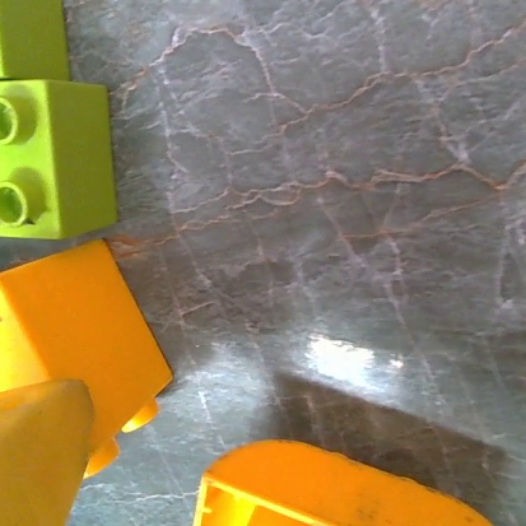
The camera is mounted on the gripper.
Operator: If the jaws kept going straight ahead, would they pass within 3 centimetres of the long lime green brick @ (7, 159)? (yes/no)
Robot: No.
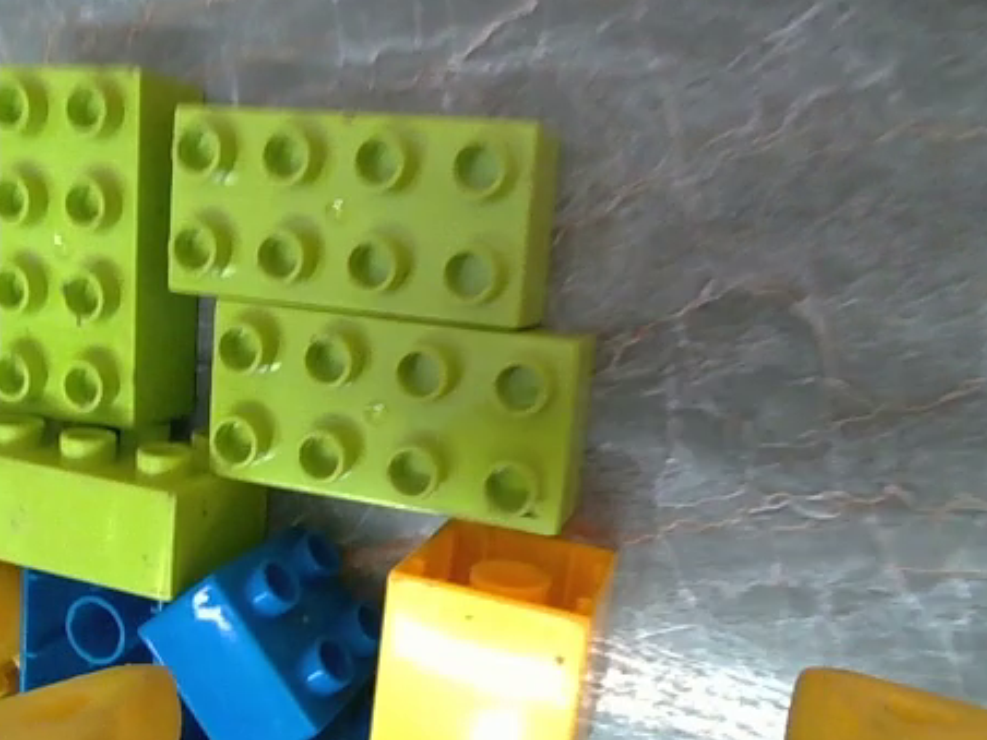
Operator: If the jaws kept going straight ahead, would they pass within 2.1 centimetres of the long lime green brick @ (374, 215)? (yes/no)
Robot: No.
